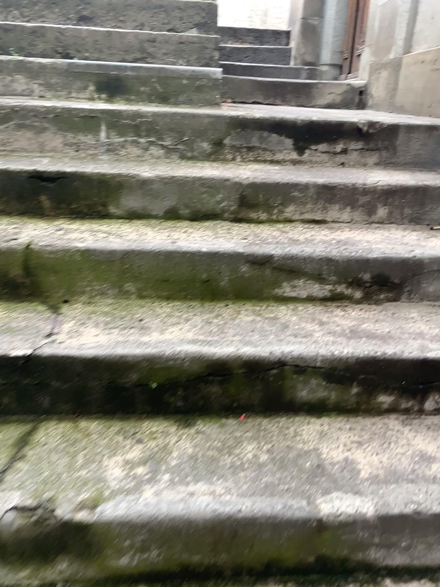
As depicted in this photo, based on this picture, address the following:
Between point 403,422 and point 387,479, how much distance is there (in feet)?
0.72

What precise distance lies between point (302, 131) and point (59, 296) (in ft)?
3.63

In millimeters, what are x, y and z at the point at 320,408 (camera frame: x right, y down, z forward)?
(251, 299, 1204)

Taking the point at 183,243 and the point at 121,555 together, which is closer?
the point at 121,555

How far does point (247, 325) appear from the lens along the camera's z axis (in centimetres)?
126

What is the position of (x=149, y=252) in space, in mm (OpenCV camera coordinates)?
(-194, -96, 1348)

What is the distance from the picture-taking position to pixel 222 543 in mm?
928

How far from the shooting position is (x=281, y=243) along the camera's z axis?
1456 mm

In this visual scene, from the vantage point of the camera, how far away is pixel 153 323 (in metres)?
1.24

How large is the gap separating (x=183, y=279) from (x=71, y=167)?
57cm

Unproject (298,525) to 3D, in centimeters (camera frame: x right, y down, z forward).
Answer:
(15, 45, 93)

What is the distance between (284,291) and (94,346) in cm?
57

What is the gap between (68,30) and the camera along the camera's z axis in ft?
7.46

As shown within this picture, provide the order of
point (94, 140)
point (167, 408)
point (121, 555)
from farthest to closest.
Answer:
point (94, 140) → point (167, 408) → point (121, 555)

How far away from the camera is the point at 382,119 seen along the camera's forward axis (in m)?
1.88

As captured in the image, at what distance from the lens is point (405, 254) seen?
1.44 m

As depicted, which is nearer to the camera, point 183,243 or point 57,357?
point 57,357

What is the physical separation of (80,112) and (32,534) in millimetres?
1408

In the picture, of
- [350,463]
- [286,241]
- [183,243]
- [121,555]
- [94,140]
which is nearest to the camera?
[121,555]

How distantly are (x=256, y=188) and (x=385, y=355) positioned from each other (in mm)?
713

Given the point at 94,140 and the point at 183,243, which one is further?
the point at 94,140

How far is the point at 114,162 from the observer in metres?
1.69

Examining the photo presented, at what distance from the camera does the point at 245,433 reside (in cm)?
112
